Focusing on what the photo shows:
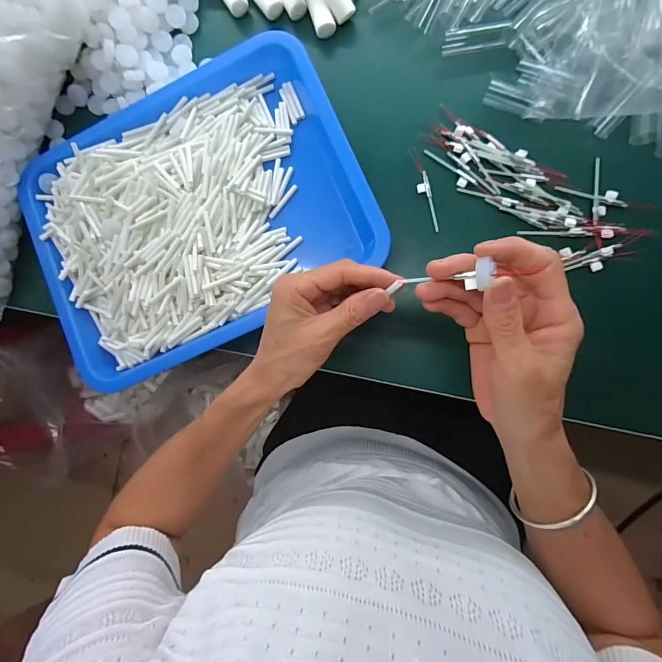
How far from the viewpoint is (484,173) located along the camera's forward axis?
353mm

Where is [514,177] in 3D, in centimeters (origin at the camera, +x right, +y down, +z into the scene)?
(16.8, -14.2, 35.0)

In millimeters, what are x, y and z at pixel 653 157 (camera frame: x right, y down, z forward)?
(277, -150, 334)

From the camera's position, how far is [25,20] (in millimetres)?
330

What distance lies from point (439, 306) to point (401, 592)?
0.600 feet

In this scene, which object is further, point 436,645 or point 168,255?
point 168,255

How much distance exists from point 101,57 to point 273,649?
0.525 meters

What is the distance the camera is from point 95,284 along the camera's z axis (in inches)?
14.71

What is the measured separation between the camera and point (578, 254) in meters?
0.341

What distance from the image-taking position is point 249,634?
209 mm

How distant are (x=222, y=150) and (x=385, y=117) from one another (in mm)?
175

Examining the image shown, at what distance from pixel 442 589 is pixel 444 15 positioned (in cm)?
46.6

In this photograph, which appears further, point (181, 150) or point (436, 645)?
point (181, 150)

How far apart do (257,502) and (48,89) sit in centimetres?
49.8

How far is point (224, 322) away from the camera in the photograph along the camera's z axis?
0.364 meters

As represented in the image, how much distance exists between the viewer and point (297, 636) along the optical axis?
0.211m

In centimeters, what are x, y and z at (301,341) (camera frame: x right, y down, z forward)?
(-2.1, 0.7, 26.5)

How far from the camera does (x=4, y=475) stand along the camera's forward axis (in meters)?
1.316

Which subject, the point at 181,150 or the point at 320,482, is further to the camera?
the point at 320,482

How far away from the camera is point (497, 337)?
0.758 ft

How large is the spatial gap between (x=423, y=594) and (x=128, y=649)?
0.177 m
